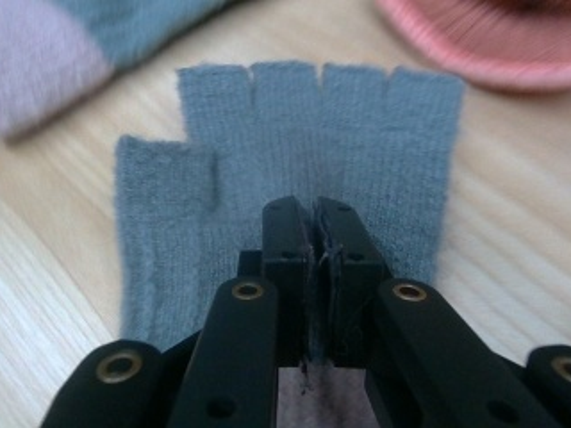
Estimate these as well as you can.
What's the depth of the spot at pixel (x=181, y=88) in this frame, in inches? A rough figure will do. Digits only. 5
Now determine: the grey glove at (x=336, y=132) or the spot at pixel (x=140, y=118), which is farther from the camera? spot at pixel (x=140, y=118)
Can you tell how far the spot at pixel (x=193, y=207) is from the camera, in inches? A rough figure will do. Digits only. 4
how far between the spot at pixel (x=193, y=207) and the grey glove at (x=336, y=132)
Report lengths in inches. A rough figure will do. Digits only. 2
